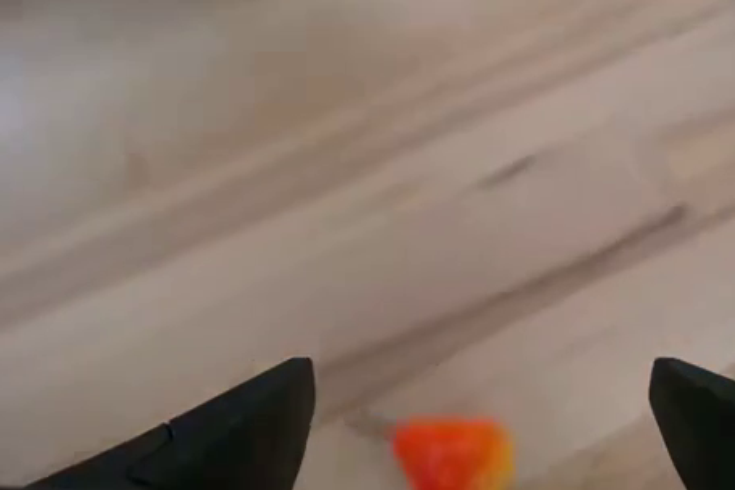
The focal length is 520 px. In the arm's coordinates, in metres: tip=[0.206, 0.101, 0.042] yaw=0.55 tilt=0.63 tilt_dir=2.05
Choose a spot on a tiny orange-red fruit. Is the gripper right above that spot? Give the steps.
Tiny orange-red fruit: pixel (455, 468)
Spot straight below the gripper: (466, 402)
Offset right in the picture ≈ -0.004 m
Offset up in the picture ≈ -0.018 m
Picture right, in the arm's axes = (cos(yaw), sin(yaw)) = (cos(0.55), sin(0.55)) = (0.853, 0.523)
Picture up, in the arm's axes = (-sin(yaw), cos(yaw)) = (-0.523, 0.853)
Move = offset right * picture right + offset up * picture up = -0.004 * (0.853, 0.523) + (-0.018) * (-0.523, 0.853) = (0.006, -0.017) m
Target = tip + move = (0.206, 0.101) + (0.006, -0.017) = (0.212, 0.084) m
Distance to move = sqrt(0.006^2 + (-0.017)^2) = 0.018 m
Lined up (within 0.02 m)? 0.018 < 0.02, so yes
